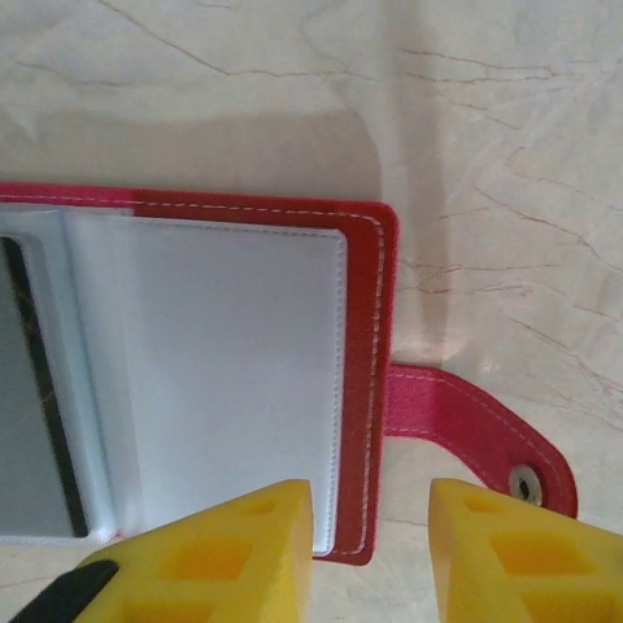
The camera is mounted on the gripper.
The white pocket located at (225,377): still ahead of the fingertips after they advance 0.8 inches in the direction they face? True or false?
true

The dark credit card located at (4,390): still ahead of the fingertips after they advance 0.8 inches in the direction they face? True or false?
true

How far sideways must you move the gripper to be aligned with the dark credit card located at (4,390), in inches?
3.5 inches left

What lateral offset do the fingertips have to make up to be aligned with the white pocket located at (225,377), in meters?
0.035 meters left

